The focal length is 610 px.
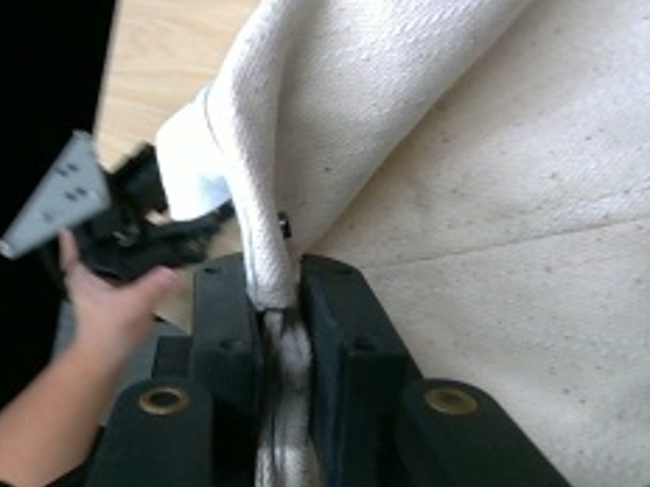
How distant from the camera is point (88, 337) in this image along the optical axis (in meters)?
0.427

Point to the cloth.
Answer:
(522, 169)

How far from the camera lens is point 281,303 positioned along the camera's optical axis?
0.099 meters

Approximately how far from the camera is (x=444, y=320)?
7.15 inches

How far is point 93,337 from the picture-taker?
426mm

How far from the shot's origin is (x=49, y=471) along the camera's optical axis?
435 mm

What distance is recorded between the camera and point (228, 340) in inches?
3.21

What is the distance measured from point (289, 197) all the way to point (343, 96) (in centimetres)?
2.7

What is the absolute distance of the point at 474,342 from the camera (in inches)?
7.12

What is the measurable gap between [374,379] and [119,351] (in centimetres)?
39.7

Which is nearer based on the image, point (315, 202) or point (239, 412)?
point (239, 412)

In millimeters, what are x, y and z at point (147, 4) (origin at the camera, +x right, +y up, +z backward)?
(-166, 224, -555)

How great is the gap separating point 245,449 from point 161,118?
1.661 feet

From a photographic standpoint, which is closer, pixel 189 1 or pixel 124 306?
pixel 124 306

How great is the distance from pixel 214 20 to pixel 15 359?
1.034 m

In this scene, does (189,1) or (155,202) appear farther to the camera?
(189,1)

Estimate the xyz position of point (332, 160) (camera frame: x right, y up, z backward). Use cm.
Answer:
(0.1, 2.0, -15.0)

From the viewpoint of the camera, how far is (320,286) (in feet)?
0.319
